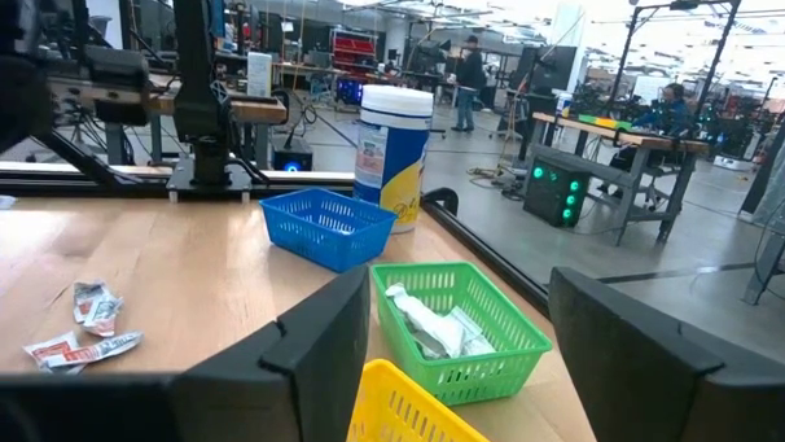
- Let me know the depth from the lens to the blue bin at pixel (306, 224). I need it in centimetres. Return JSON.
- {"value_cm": 52.6}
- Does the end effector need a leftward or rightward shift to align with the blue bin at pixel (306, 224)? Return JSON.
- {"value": "left"}
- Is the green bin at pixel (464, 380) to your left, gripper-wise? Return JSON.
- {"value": false}
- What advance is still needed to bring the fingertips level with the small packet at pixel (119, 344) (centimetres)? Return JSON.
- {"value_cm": 19.6}
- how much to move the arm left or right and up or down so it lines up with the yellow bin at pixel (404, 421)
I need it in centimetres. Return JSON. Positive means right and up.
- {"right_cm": -1.8, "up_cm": -15.9}
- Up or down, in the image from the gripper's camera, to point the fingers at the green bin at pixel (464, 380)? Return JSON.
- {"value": "down"}
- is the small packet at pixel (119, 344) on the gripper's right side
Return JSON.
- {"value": false}
